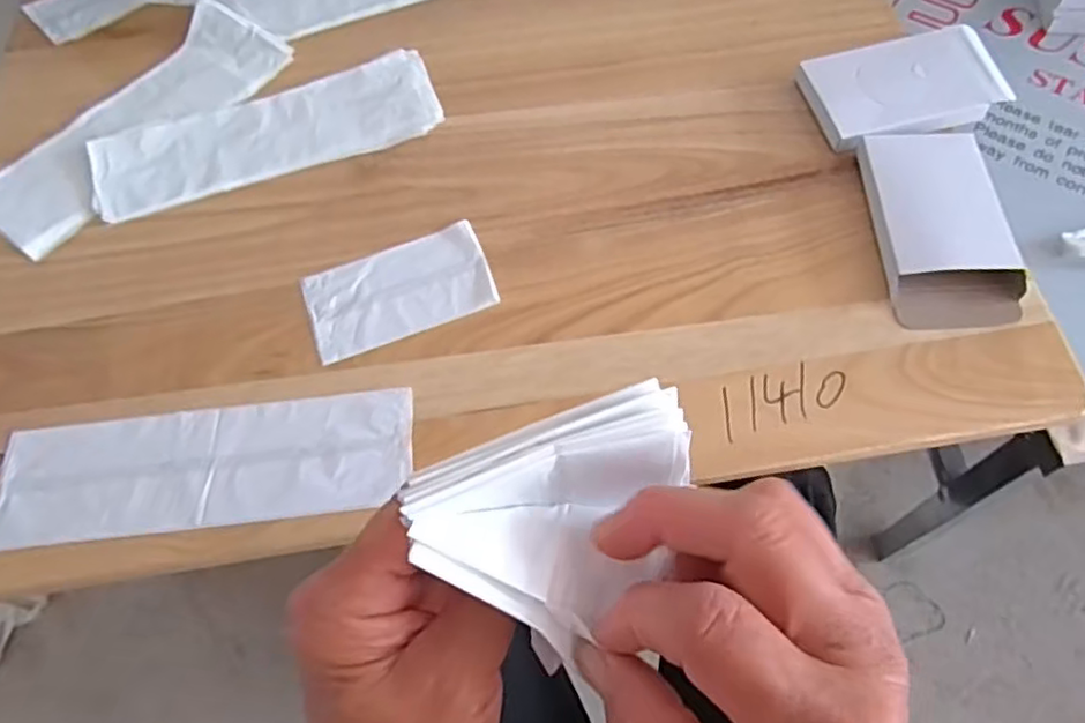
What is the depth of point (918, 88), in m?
0.576
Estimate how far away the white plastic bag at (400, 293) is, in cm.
51.5
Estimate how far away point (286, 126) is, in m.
0.577
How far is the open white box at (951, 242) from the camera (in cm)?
52.0
